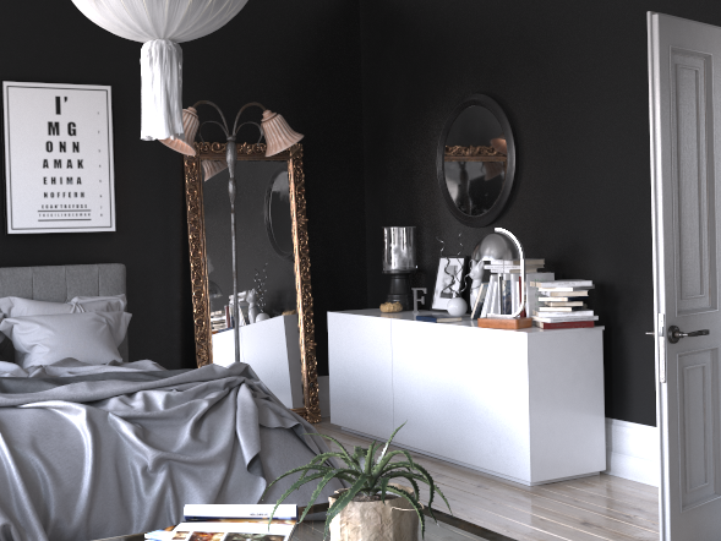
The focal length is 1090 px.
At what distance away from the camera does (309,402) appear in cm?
844

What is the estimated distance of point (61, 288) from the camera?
24.7 ft

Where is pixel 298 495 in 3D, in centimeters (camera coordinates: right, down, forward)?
(-31, 110, 535)

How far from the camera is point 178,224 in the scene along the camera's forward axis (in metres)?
8.13

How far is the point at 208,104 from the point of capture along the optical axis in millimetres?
8230

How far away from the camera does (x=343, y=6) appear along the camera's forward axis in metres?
8.79

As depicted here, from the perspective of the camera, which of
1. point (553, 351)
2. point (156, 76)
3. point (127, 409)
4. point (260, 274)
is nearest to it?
point (156, 76)

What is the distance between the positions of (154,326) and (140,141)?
1370 millimetres

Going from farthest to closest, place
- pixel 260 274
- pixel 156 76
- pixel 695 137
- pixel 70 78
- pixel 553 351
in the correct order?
pixel 260 274 → pixel 70 78 → pixel 553 351 → pixel 695 137 → pixel 156 76

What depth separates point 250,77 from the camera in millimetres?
8395

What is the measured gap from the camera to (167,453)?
511cm

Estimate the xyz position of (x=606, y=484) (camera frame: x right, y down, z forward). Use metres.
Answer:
(1.40, 1.21, 6.20)

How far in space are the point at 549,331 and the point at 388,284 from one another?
8.65ft

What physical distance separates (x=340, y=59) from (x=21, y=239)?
2.93 metres

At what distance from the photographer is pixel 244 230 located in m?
8.30

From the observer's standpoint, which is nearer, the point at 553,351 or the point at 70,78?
the point at 553,351

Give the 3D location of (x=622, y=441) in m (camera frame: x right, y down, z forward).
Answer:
(1.53, 1.00, 6.36)

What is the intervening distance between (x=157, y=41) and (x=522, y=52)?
343cm

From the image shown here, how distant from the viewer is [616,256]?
6.36m

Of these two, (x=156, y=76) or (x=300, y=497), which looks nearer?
(x=156, y=76)

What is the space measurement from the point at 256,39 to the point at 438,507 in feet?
13.8

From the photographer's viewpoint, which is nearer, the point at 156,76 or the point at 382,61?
the point at 156,76

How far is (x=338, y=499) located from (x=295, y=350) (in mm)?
5596
